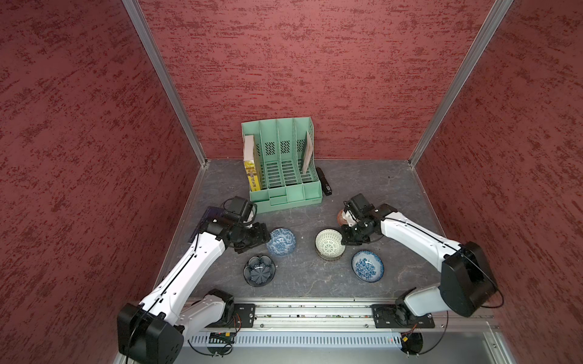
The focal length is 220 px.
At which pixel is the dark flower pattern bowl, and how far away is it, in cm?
(258, 272), 83.8 cm
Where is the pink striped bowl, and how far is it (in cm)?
(336, 258), 82.0 cm
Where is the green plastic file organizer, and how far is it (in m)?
(284, 156), 1.224 m
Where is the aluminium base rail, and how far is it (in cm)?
(273, 316), 77.3 cm
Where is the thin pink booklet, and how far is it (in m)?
(309, 145), 1.040 m
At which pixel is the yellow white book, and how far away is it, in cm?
(248, 140), 93.3 cm
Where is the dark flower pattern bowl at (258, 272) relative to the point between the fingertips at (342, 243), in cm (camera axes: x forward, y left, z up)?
-1.1, 31.9, -10.7
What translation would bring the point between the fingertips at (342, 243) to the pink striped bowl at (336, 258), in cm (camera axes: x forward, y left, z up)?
-3.0, 2.5, -4.8
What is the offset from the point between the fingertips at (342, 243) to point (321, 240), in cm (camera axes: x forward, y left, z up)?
2.3, 7.9, 0.6
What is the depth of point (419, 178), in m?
1.223
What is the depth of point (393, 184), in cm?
113.5
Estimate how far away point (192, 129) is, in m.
1.095
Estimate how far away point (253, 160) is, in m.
0.863
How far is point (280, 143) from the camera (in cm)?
114.7
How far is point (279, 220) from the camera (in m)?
0.997
